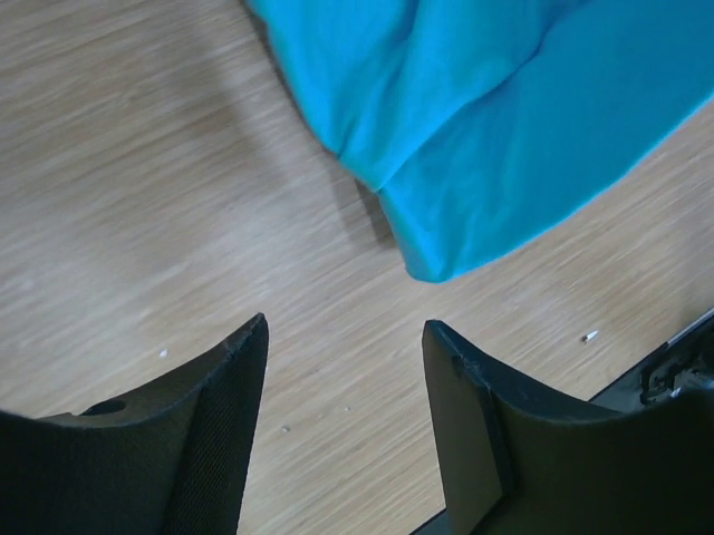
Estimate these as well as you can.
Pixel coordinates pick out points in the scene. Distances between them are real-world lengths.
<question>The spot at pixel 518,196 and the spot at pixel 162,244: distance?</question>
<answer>Straight line: 7.1 inches.</answer>
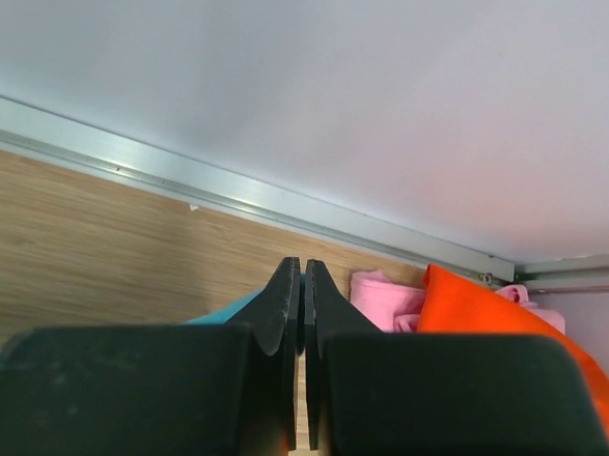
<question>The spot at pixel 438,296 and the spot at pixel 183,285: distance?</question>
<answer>Straight line: 7.7 inches.</answer>
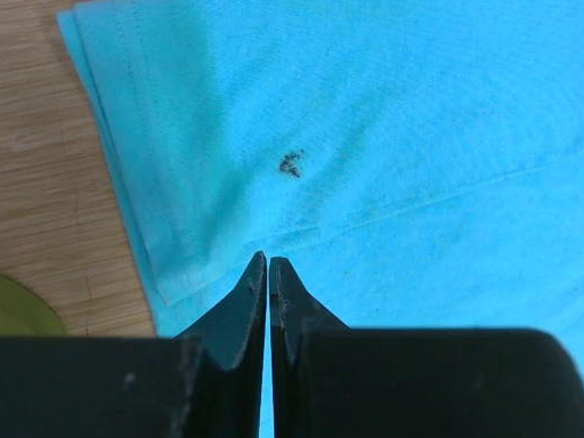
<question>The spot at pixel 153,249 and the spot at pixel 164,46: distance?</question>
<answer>Straight line: 3.2 inches.</answer>
